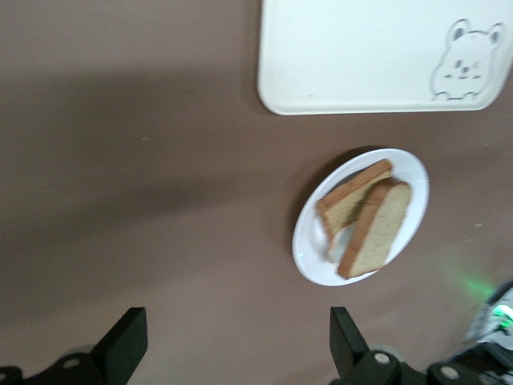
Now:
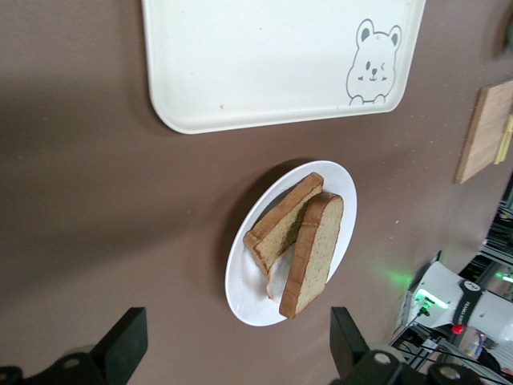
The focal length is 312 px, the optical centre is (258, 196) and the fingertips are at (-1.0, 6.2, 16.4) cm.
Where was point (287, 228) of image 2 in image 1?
[353, 204]
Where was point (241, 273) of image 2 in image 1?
[308, 235]
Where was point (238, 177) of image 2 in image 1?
[317, 154]
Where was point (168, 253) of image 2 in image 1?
[253, 207]
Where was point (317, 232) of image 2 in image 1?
[379, 210]
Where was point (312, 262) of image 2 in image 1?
[370, 236]
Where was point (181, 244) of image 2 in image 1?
[264, 202]
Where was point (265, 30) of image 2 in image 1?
[357, 33]
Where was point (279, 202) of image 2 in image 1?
[349, 180]
